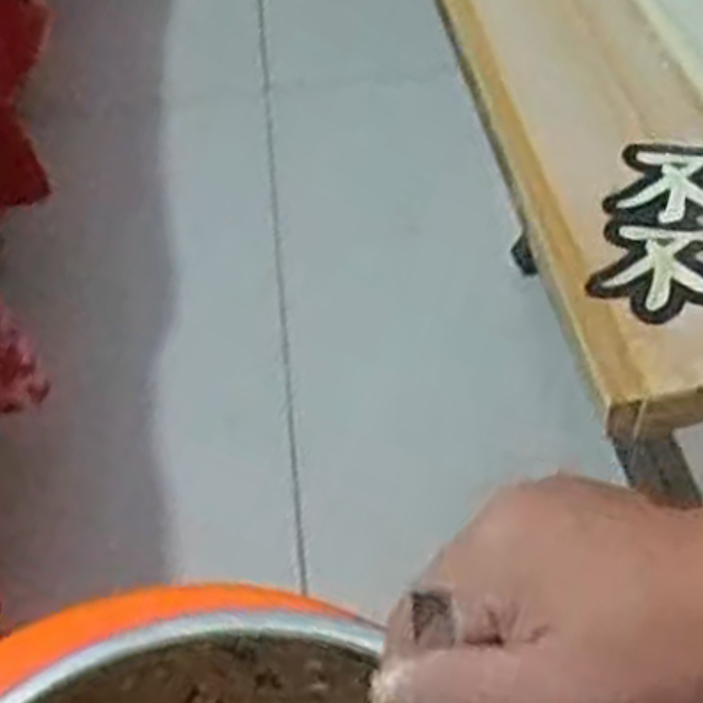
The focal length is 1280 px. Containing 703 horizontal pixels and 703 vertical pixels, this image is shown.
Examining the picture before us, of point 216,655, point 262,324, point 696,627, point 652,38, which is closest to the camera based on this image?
point 696,627

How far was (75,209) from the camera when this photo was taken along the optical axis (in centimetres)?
134.4

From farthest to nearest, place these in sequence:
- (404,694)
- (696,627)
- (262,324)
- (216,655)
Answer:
1. (262,324)
2. (216,655)
3. (404,694)
4. (696,627)

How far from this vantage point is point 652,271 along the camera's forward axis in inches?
13.70

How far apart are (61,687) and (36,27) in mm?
897

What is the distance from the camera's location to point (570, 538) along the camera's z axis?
0.326 metres

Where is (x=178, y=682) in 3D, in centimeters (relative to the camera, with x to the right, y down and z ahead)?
(-5.9, 11.4, 46.4)

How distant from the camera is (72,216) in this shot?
1.351 metres

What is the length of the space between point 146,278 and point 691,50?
1.042 m

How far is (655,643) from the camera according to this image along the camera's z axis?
1.021ft

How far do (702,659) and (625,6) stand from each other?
0.217 meters

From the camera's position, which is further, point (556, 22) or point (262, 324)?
point (262, 324)

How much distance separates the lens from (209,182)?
1.328m

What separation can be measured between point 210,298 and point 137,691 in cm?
96.1

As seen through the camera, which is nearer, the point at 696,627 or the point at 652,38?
the point at 696,627

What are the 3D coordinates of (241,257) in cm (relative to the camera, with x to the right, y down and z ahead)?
(-11.6, -10.0, 136.9)

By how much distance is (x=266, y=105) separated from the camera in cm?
128.7

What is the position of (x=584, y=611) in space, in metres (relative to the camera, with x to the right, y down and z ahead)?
(0.057, 0.063, 0.315)

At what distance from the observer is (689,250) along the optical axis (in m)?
0.351

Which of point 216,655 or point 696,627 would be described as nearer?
point 696,627

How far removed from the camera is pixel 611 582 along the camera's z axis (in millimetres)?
316

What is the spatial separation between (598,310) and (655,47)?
0.120 m
